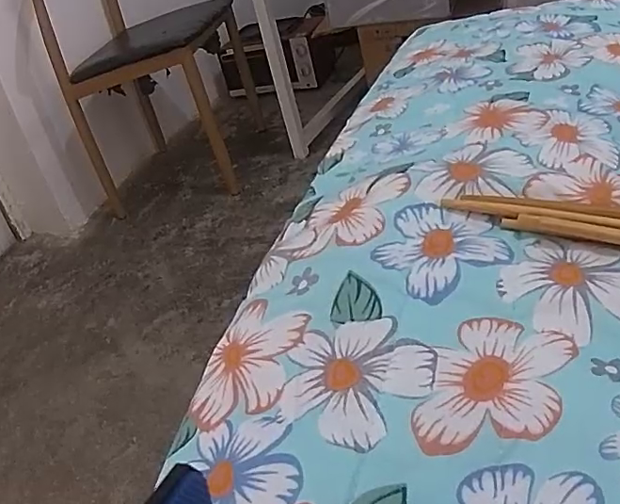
**Question:** which of the surface at (73,311) and the surface at (89,411) does the camera see from farther away
[A] the surface at (89,411) [B] the surface at (73,311)
**Answer:** [B] the surface at (73,311)

**Question:** which of the surface at (362,129) and the surface at (405,375) does the camera see from farther away
[A] the surface at (405,375) [B] the surface at (362,129)
**Answer:** [B] the surface at (362,129)

**Question:** which of the surface at (188,154) and the surface at (86,313) does the camera see from farther away
[A] the surface at (86,313) [B] the surface at (188,154)
**Answer:** [B] the surface at (188,154)

